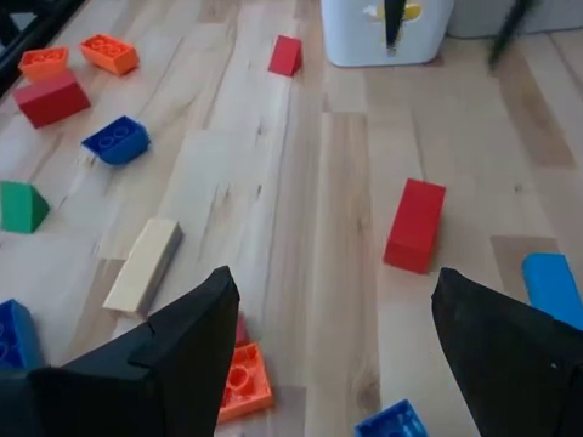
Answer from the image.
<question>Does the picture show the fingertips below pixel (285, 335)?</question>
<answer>No.</answer>
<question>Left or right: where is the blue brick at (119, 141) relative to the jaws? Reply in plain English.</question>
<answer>Horizontally, the blue brick at (119, 141) is offset from the gripper to the left.</answer>
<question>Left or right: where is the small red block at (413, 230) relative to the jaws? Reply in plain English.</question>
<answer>Horizontally, the small red block at (413, 230) is offset from the gripper to the right.</answer>
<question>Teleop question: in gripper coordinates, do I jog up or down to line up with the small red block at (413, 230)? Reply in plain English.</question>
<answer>In the gripper frame, the vertical direction toward the small red block at (413, 230) is down.</answer>
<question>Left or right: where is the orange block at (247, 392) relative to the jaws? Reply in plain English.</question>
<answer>Horizontally, the orange block at (247, 392) is offset from the gripper to the left.</answer>
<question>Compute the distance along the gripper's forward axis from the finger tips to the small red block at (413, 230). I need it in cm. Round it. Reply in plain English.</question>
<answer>The gripper's remaining advance to be level with the small red block at (413, 230) is 15 centimetres.</answer>
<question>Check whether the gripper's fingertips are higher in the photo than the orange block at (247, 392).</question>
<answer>Yes.</answer>
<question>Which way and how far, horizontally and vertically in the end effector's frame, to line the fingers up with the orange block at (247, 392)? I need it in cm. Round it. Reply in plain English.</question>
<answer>To center the orange block at (247, 392) on the tool axis, the gripper moves 4 centimetres left and 11 centimetres down.</answer>
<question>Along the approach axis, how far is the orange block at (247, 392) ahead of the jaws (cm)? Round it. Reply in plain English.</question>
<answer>The forward distance from the fingertips along the approach axis to the orange block at (247, 392) is 8 centimetres.</answer>
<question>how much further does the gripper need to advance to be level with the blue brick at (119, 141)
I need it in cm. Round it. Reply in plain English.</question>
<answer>In the gripper's forward direction, the gap from the tips to the blue brick at (119, 141) measures 26 centimetres.</answer>
